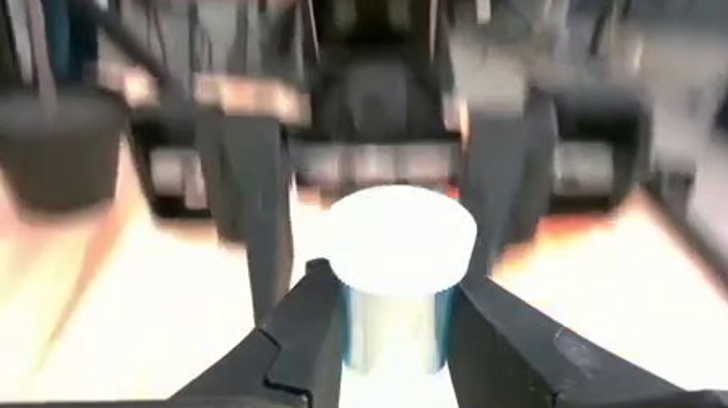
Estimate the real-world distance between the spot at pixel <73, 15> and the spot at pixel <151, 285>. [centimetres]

29.9 centimetres.

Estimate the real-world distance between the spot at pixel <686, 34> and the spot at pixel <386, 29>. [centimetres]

513.5 centimetres.

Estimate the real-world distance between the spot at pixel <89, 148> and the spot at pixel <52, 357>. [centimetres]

16.5 centimetres.

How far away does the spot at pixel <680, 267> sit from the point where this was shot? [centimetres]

50.4 centimetres.

